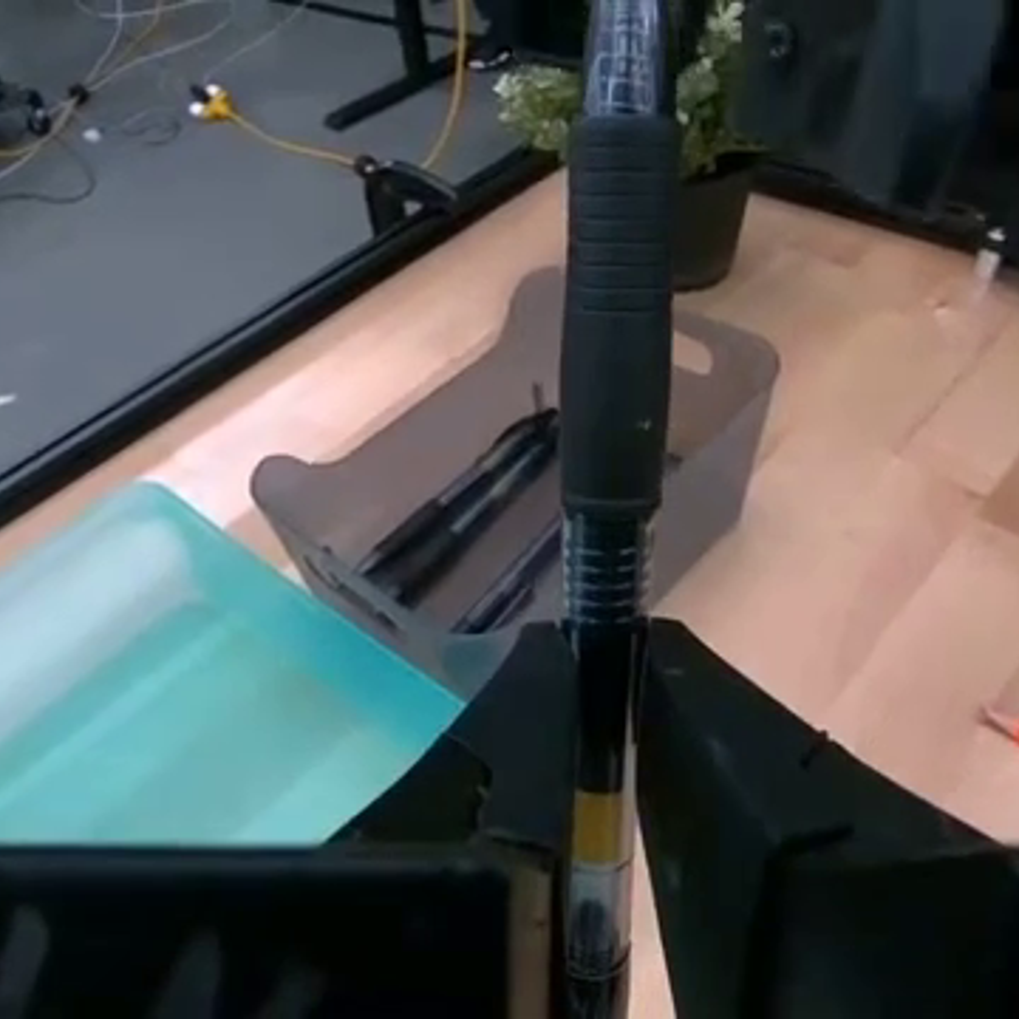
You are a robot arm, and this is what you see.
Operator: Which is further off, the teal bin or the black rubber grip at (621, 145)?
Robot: the teal bin
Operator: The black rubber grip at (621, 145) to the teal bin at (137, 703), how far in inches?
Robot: 15 in
